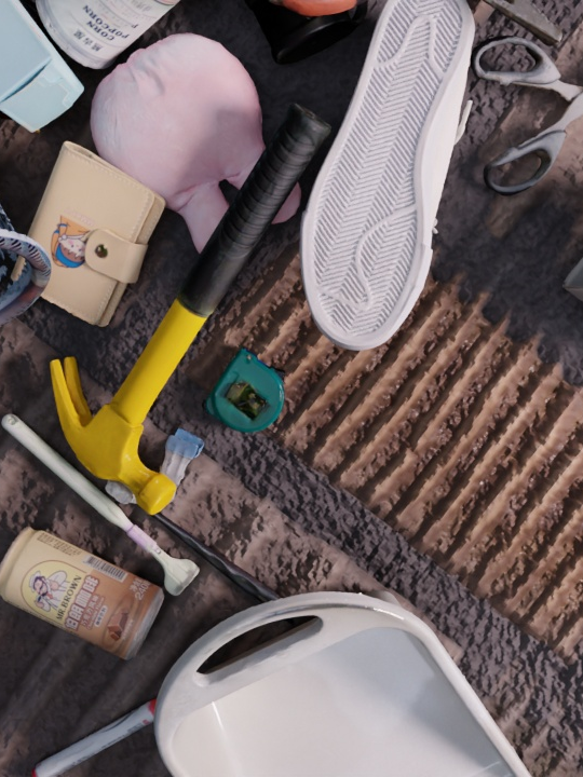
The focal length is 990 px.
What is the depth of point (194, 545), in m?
0.739
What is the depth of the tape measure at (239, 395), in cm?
72.9
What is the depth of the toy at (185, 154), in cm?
70.4
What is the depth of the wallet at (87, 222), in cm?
71.6
